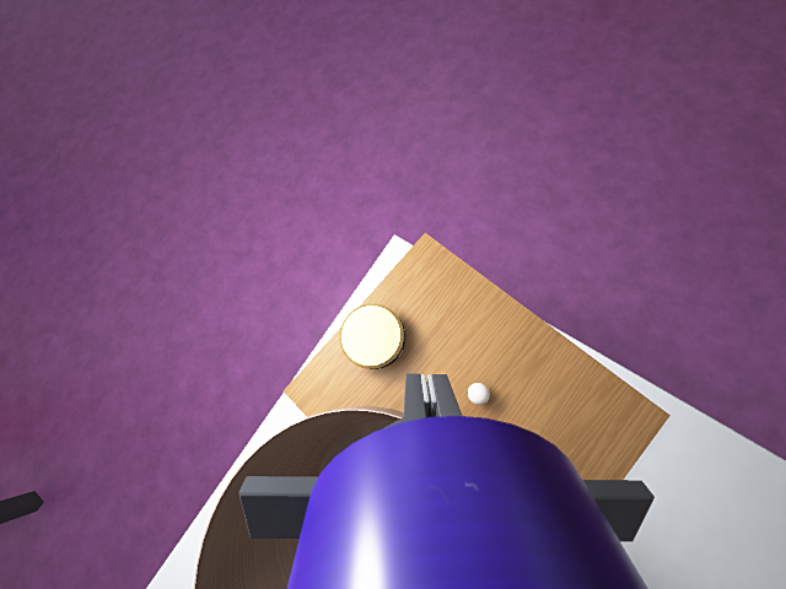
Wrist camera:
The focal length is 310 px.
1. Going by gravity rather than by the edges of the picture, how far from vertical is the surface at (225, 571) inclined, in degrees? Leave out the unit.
5
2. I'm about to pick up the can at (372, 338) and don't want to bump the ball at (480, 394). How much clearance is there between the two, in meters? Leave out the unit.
0.096
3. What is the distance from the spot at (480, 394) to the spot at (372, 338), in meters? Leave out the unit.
0.149
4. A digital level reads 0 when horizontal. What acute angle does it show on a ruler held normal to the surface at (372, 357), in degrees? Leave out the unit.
90
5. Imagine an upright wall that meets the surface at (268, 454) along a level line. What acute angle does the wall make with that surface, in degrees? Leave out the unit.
5
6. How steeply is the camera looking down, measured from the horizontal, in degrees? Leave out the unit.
74
